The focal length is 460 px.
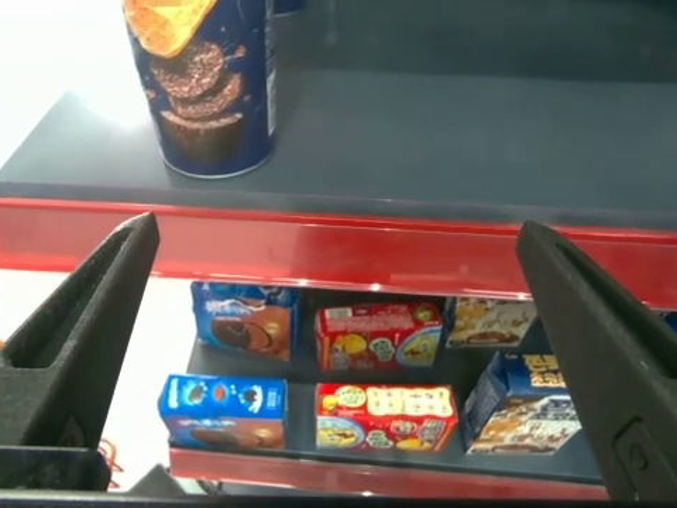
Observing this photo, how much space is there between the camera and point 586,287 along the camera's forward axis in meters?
0.103

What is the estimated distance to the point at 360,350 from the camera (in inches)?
22.47

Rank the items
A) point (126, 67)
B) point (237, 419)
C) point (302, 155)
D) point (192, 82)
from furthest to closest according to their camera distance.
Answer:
point (237, 419), point (126, 67), point (302, 155), point (192, 82)

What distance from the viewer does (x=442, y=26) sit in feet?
1.223

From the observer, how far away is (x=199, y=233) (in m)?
0.231

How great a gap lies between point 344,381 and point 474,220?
404 millimetres

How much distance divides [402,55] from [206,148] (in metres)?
0.179

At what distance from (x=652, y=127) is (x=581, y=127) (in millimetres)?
43

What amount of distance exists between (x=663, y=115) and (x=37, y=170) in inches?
14.49

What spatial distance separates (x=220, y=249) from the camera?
0.234 metres

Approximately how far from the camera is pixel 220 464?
0.523 meters

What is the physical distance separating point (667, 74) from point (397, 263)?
25.3 cm

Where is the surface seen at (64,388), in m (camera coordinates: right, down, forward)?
(-0.046, 0.023, 0.073)

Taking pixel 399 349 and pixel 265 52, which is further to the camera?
pixel 399 349

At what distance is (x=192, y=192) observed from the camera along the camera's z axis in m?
0.227

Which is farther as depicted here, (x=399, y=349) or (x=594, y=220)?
(x=399, y=349)

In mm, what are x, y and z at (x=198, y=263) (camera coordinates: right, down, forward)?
(-74, 5, 237)

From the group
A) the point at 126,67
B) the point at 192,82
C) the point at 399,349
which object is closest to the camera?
the point at 192,82

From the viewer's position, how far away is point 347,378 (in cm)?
59.3

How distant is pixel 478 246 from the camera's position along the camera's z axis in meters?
0.233

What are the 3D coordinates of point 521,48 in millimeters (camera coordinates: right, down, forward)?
(133, -151, 351)

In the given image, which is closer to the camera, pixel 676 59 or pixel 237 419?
pixel 676 59

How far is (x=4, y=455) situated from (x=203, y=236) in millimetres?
178
